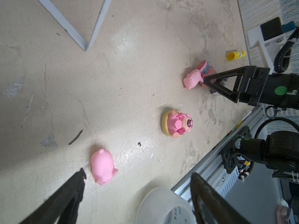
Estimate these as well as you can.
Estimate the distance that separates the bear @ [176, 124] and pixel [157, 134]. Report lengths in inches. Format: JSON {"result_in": 1.7}
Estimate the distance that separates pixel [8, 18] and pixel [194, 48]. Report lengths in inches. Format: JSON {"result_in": 14.3}
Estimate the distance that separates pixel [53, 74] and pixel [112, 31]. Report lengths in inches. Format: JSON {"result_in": 4.7}
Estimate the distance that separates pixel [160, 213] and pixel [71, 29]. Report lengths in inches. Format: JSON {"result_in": 11.3}
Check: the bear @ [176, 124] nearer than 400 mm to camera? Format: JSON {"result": true}
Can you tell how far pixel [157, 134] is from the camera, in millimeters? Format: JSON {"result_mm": 256}
